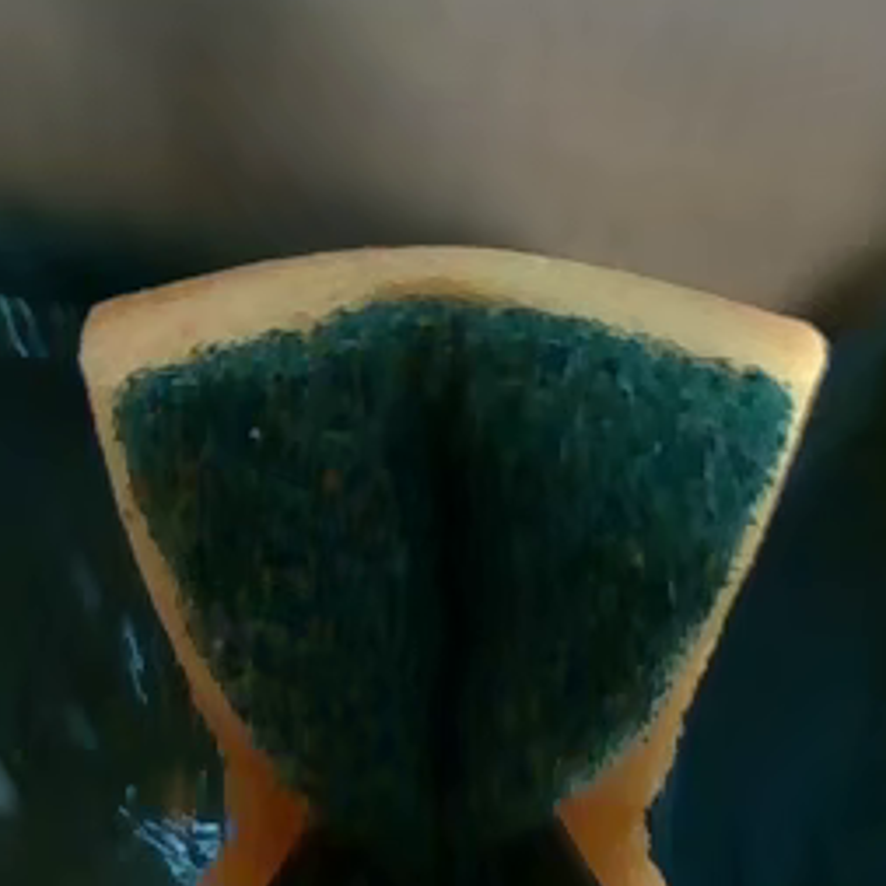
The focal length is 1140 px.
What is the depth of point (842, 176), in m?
0.279
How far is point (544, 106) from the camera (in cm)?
25.9
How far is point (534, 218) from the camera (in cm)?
25.3
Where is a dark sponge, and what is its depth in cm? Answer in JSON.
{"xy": [457, 478], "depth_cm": 7.9}
